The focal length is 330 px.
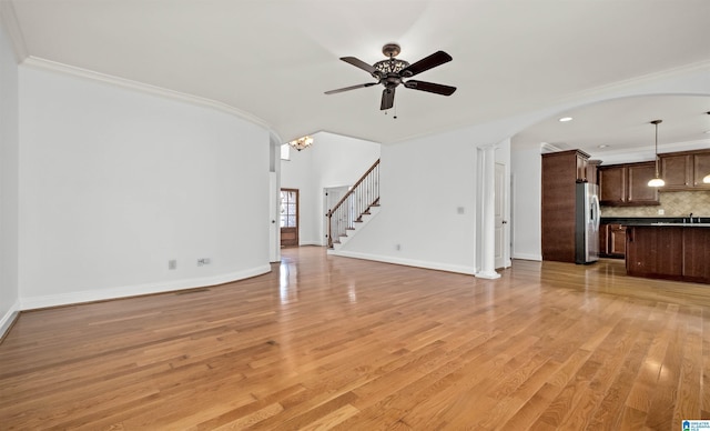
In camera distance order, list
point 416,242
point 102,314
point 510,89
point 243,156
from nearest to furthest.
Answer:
point 102,314 < point 510,89 < point 243,156 < point 416,242

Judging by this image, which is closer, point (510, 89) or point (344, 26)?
point (344, 26)

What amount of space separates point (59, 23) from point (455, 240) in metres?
5.90

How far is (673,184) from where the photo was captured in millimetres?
7316

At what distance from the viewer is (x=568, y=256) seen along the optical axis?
23.9 ft

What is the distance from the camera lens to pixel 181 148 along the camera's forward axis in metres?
4.58

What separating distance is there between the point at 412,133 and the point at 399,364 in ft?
17.0

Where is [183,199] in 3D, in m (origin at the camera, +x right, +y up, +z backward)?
(-2.42, 0.23, -4.60)

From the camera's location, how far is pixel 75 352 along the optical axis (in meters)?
2.47

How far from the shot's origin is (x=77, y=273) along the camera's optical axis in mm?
3803

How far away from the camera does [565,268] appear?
21.5ft

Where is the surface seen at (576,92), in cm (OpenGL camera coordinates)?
(294, 163, -434)

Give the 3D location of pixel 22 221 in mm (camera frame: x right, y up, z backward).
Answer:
(-3559, -65, -3490)

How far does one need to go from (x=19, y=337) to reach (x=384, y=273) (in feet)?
15.0

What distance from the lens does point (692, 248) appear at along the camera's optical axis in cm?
528

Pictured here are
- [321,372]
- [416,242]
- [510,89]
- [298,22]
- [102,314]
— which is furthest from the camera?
[416,242]

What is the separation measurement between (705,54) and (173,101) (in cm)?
622

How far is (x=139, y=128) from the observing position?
166 inches

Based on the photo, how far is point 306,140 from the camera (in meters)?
8.77

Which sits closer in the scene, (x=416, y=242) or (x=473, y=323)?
(x=473, y=323)

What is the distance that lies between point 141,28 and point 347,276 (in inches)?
167

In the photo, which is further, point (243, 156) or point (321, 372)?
point (243, 156)

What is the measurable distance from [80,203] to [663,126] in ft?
30.5
